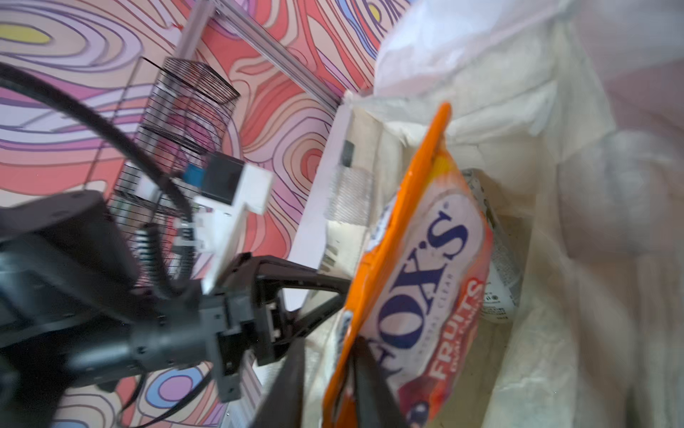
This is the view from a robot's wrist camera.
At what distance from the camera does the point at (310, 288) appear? Approximately 185 millimetres.
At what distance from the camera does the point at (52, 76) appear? Approximately 407 millimetres.
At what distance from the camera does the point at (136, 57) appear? Approximately 469 millimetres.
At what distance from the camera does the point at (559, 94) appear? Approximately 108 millimetres.
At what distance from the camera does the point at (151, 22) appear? Approximately 477 millimetres.
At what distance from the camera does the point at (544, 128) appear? Approximately 124 millimetres.
